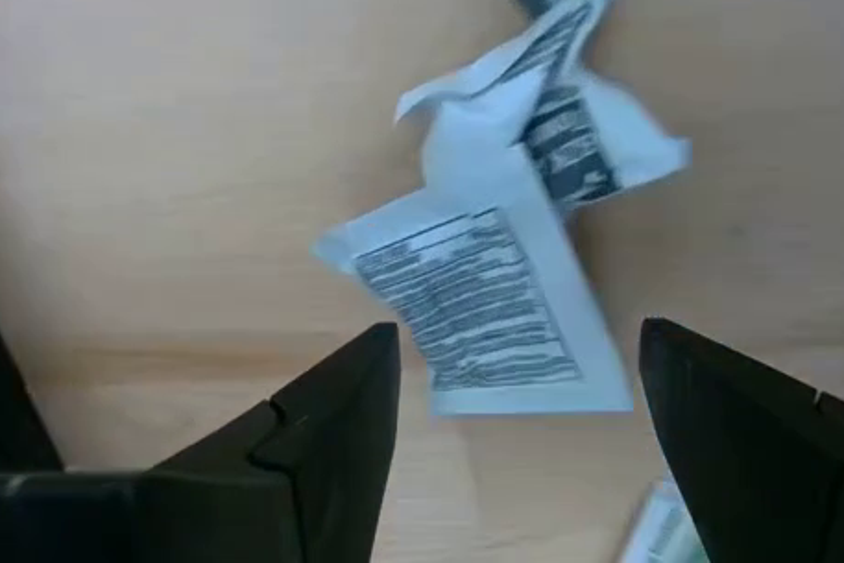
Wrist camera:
is the small white packet at (671, 528) on the gripper's right side Yes.
To center the gripper on the white printed packet at (597, 144), go left or right? Right.
How far forward is the small white packet at (671, 528), measured from the fingertips along where the gripper points (mm)? Around 9 millimeters.
